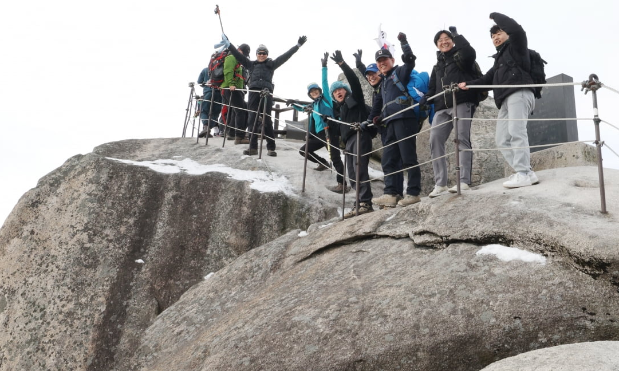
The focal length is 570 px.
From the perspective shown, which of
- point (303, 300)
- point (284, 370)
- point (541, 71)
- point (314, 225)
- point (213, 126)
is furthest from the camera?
point (213, 126)

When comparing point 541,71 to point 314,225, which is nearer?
point 541,71

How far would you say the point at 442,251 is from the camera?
17.8 ft

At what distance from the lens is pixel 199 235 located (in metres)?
8.76

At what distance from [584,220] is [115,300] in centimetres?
578

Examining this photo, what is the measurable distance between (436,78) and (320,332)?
159 inches

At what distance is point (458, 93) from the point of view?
7.05m

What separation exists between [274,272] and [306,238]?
72 centimetres

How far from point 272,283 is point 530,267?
117 inches

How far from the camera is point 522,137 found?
6590 millimetres

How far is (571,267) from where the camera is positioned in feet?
15.1

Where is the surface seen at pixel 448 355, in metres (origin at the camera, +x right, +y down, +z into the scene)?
(1.05, 1.28, 4.33)

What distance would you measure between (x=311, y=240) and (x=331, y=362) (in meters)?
2.88

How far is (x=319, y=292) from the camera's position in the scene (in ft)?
17.9

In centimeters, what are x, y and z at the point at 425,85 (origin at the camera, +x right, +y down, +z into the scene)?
(155, -134, 767)

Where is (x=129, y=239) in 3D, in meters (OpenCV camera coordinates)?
(-2.67, 0.80, 8.48)

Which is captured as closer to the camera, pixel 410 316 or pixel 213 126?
pixel 410 316

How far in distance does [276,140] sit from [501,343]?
979 cm

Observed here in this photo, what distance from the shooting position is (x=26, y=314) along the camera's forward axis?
7436 mm

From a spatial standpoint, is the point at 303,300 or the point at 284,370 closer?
the point at 284,370

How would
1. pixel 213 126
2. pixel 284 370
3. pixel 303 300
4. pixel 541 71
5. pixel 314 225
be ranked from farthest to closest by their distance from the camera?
pixel 213 126 > pixel 314 225 > pixel 541 71 > pixel 303 300 > pixel 284 370

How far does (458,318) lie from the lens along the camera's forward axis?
14.6 ft

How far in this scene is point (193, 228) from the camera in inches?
348
